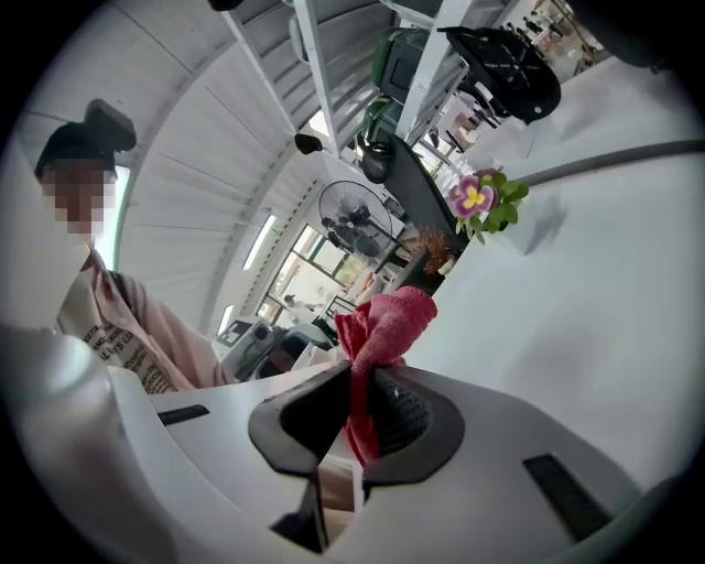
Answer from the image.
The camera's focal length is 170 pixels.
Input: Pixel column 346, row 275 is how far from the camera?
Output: 457.1 centimeters.
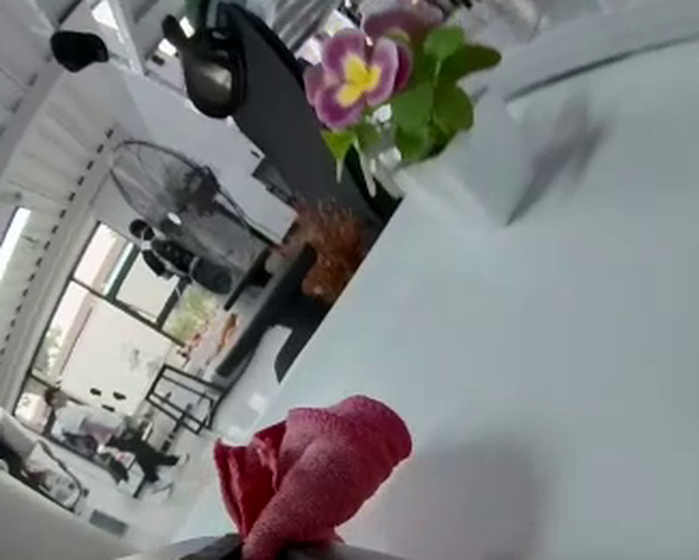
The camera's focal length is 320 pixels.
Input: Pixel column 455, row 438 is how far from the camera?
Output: 14.4 centimeters.
